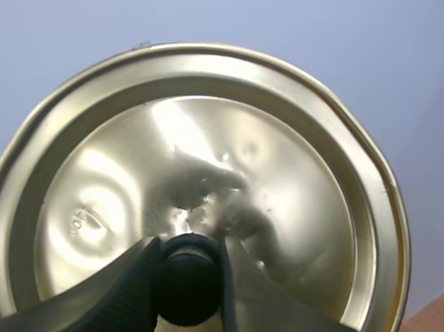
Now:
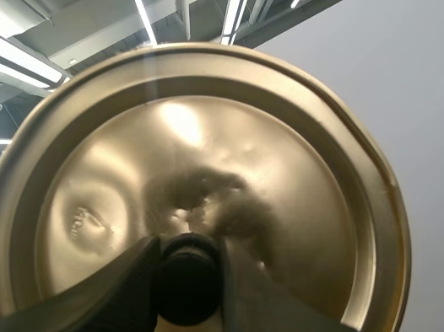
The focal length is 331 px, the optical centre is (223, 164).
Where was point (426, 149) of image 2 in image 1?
[354, 29]
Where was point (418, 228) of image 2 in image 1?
hidden
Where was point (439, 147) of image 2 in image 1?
[367, 26]
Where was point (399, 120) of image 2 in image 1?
out of view
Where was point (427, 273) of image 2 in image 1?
hidden
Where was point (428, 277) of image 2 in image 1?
hidden
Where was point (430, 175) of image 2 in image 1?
[355, 59]
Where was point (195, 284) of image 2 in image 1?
moved
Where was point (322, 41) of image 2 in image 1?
out of view
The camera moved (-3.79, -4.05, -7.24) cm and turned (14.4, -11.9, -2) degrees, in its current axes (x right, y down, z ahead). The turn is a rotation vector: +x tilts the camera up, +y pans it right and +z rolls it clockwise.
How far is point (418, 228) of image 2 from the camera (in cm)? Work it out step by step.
Same point in image 1: hidden, so can't triangulate
Depth by eye ≈ 45.7 cm
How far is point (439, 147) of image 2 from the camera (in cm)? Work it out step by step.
Same point in image 1: (367, 26)
Lens distortion: small
With the camera's turn undone = (367, 26) rotated by (-14.4, 11.9, 2) degrees = (448, 112)
Shift in y = 112 - 147 = -35 px
Pixels from centre = 112 - 164 = -52 px
Depth = (focal length · move down - pixels from centre · move ahead) / shift = (331 · (-4.05) - (-52) · (-7.24)) / (-35) = (-1340.55 - 376.48) / (-35) = -1717.03 / (-35) = 49.1 cm
